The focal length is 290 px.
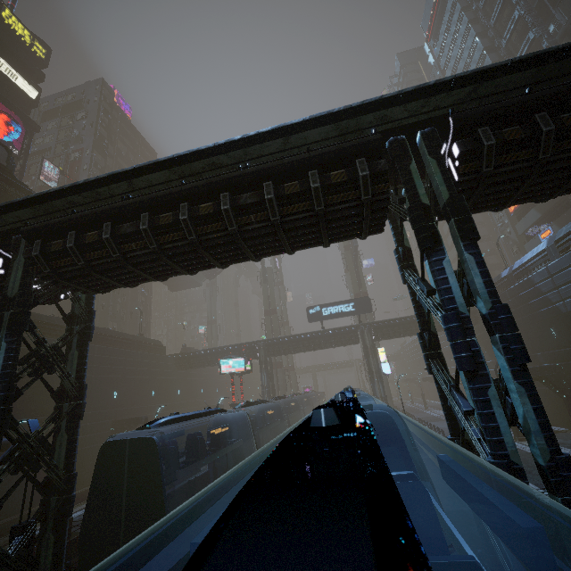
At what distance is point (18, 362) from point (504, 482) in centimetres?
1416

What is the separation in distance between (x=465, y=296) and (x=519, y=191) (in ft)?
11.8

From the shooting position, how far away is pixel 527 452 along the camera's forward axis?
18.1 meters

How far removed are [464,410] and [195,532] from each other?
28.8 ft

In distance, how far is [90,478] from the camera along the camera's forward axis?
24.8 meters

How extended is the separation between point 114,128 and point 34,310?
1479 inches

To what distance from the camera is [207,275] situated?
49625mm

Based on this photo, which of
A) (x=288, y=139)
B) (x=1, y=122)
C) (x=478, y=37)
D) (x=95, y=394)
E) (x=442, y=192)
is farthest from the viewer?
(x=478, y=37)

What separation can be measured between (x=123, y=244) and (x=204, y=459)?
8.23m

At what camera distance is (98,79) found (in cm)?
5138

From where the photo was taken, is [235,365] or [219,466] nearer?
[219,466]

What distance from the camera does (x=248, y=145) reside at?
26.6ft

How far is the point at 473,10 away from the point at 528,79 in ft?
174

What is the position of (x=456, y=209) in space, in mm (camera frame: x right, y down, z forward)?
(4399, -1964, 7352)

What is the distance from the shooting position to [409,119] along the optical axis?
7.96 metres

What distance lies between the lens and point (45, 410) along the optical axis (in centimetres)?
2230

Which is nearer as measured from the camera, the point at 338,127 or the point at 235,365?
the point at 338,127

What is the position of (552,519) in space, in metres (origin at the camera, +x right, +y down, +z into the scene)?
(8.39, 7.35, 8.96)

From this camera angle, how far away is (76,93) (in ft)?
170

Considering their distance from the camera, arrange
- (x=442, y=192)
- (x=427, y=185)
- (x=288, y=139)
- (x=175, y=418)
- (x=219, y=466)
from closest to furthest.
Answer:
(x=442, y=192), (x=288, y=139), (x=427, y=185), (x=175, y=418), (x=219, y=466)

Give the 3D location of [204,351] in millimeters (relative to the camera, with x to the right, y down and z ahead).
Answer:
(-11233, 9123, 39719)

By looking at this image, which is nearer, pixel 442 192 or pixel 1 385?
pixel 442 192

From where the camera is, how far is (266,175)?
8367mm
